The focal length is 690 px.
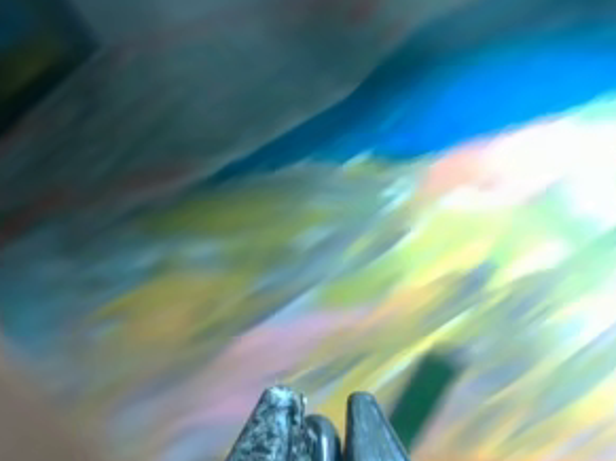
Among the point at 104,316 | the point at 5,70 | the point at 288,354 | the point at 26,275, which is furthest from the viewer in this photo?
the point at 5,70

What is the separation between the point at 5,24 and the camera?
7.573 feet

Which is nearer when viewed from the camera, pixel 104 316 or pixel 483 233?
pixel 483 233

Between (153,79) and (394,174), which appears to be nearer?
(394,174)

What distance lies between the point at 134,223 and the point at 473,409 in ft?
2.679

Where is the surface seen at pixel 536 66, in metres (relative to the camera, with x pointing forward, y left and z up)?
(1.060, -0.364, 0.261)

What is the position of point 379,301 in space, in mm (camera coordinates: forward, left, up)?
(818, -86, -82)

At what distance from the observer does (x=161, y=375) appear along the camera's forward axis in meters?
0.902

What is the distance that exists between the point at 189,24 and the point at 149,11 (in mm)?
175

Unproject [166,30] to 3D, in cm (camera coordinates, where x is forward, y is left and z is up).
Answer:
(234.3, 48.7, 69.2)

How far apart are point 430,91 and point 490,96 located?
0.418ft

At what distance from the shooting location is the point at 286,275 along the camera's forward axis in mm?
940

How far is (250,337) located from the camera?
875 millimetres

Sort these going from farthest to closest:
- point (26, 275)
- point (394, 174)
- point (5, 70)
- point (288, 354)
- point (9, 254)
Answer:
point (5, 70) → point (9, 254) → point (26, 275) → point (394, 174) → point (288, 354)

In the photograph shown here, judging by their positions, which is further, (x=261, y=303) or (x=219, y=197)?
(x=219, y=197)

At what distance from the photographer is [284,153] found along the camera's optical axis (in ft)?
4.013

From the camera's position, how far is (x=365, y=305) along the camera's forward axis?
0.823 meters

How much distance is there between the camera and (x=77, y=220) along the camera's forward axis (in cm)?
142.0

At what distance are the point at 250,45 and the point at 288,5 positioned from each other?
0.215m

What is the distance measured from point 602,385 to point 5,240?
4.254 ft

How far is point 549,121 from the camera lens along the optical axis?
3.051ft

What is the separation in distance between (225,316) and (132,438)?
0.625 feet

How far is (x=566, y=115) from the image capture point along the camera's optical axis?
0.924m
